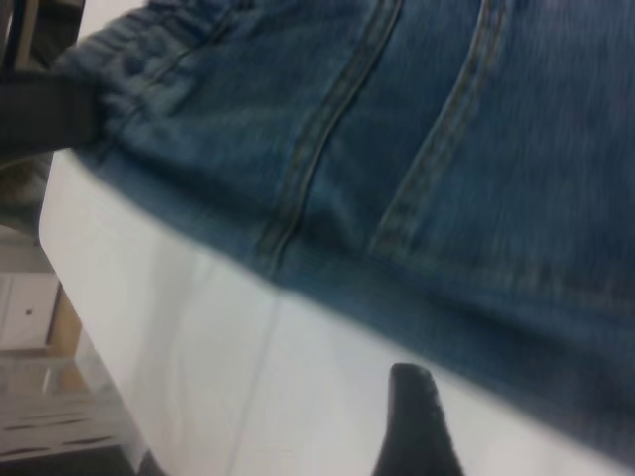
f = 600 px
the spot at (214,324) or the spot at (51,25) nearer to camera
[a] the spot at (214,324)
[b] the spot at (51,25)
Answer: a
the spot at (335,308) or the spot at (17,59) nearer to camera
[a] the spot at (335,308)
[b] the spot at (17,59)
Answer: a
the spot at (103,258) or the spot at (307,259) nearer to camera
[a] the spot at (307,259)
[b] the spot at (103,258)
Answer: a
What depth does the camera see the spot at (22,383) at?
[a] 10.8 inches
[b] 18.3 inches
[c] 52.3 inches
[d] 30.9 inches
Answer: c
